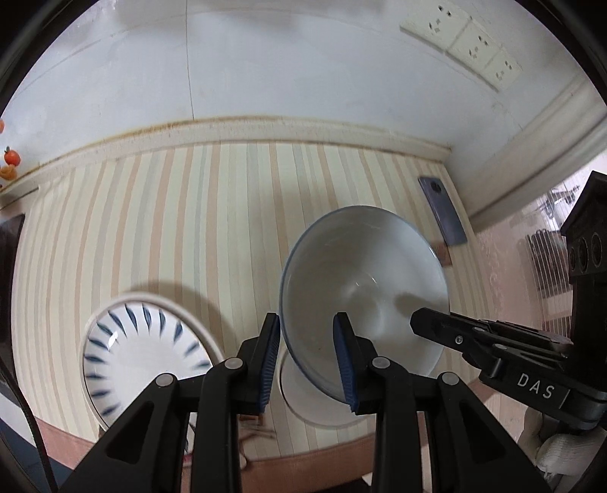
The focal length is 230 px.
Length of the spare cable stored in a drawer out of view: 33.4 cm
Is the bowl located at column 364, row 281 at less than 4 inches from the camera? No
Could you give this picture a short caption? Black gripper at a bowl on a striped surface
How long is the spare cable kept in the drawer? 33.4 cm
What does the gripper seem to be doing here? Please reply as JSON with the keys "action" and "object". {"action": "handling or moving", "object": "bowl"}
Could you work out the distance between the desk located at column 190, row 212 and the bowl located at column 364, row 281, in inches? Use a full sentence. The bowl located at column 364, row 281 lies at a distance from the desk located at column 190, row 212 of about 10.0 inches.
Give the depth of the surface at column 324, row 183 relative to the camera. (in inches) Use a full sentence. From the viewpoint of this photo, the surface at column 324, row 183 is 14.1 inches away.
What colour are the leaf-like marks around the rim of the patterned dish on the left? Blue
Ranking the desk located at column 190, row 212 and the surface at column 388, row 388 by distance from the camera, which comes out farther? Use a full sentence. Comparing the desk located at column 190, row 212 with the surface at column 388, row 388, the object at greater depth is the desk located at column 190, row 212.
